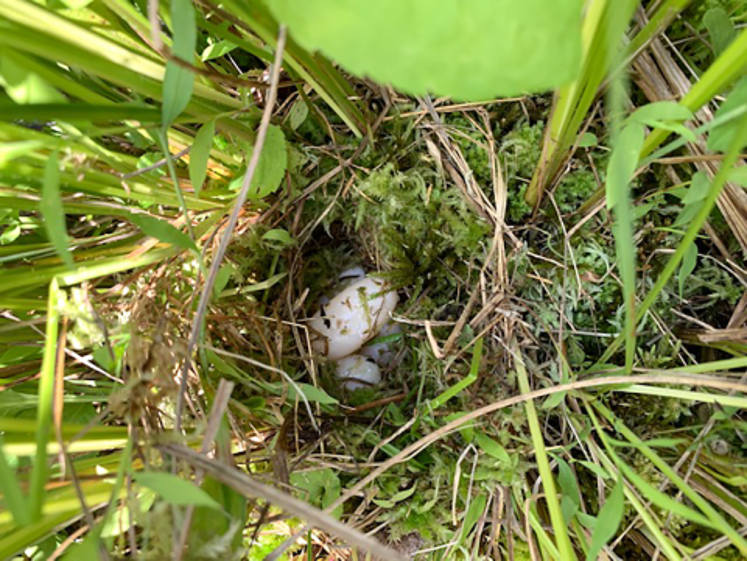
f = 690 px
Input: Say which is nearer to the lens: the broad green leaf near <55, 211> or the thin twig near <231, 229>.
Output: the broad green leaf
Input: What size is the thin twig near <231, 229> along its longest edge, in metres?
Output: 0.103m
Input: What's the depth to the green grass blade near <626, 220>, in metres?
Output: 0.145m
